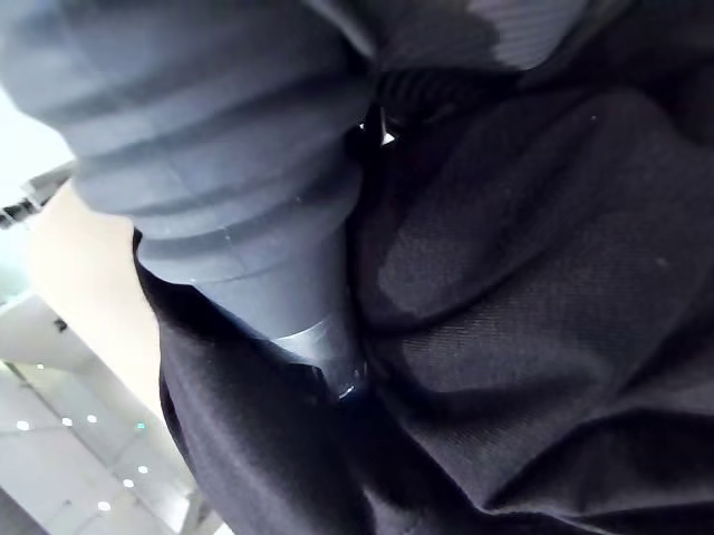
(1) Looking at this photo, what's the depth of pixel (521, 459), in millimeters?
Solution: 70 millimeters
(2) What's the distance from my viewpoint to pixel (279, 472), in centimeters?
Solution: 7 centimeters
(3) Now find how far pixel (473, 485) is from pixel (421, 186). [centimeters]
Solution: 6 centimeters
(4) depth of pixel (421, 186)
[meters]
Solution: 0.06 meters
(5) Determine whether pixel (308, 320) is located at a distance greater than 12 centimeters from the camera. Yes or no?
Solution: no
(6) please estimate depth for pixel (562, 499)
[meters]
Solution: 0.07 meters
